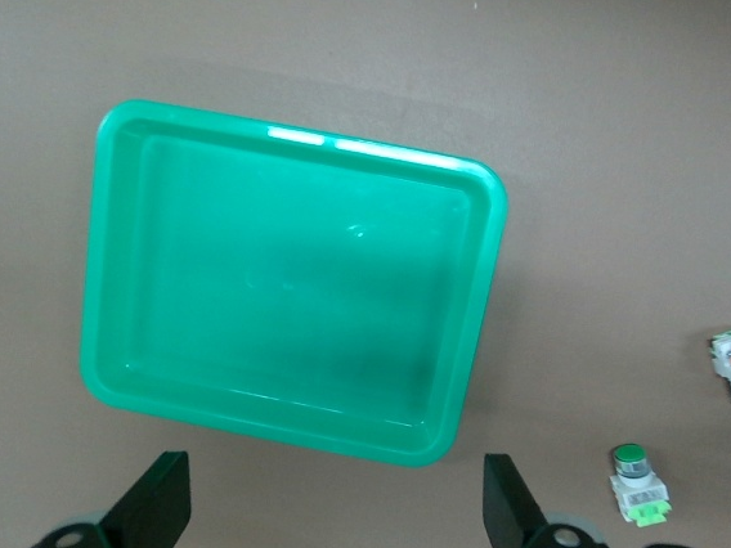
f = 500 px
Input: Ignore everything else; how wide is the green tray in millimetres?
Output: Approximately 330mm
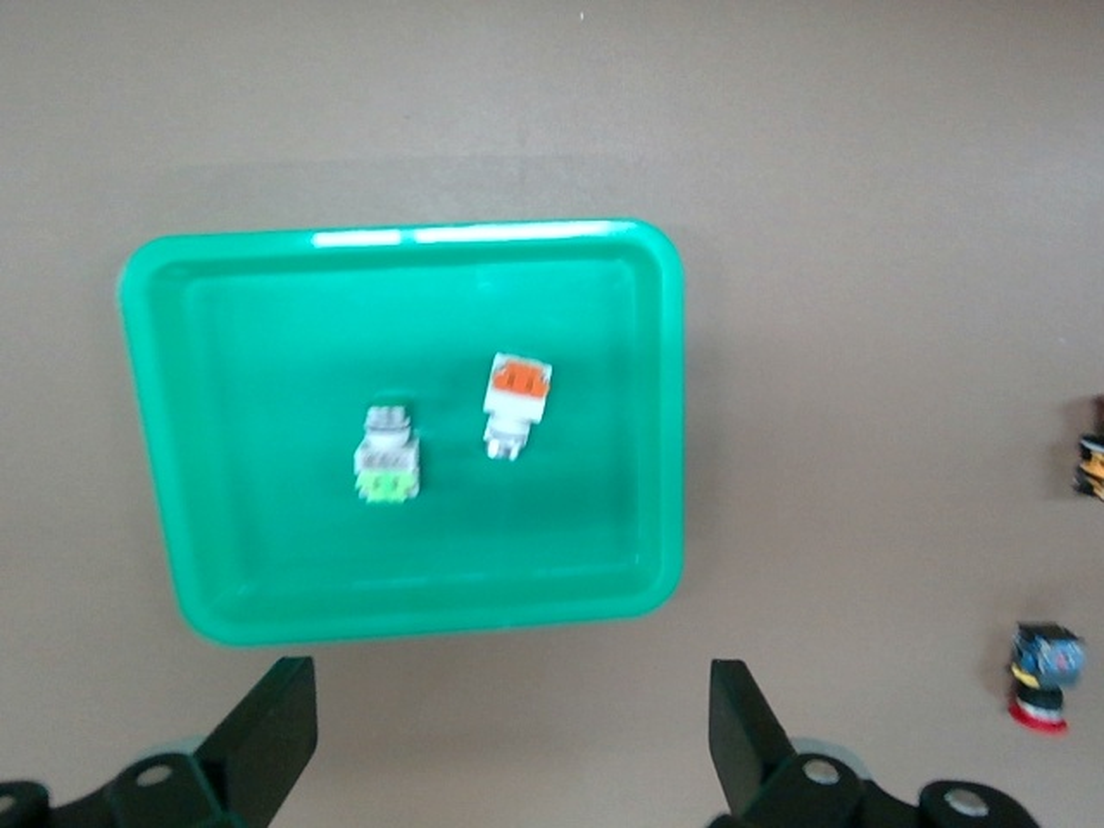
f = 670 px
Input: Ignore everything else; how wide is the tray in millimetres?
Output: Approximately 333mm
